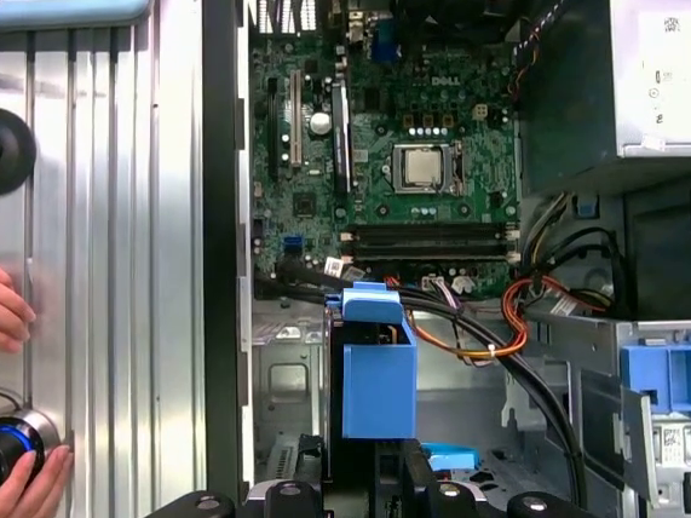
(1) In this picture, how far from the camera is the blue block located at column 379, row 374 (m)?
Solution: Close to 0.129 m.
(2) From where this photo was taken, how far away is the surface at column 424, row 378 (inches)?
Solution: 17.6 in, roughly.
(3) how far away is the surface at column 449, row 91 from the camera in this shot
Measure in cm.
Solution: Depth: 44.6 cm.
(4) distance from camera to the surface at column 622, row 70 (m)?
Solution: Somewhere near 0.308 m.
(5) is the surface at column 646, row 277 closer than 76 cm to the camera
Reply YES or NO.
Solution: YES
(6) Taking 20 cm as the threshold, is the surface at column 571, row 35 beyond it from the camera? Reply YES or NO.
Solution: YES
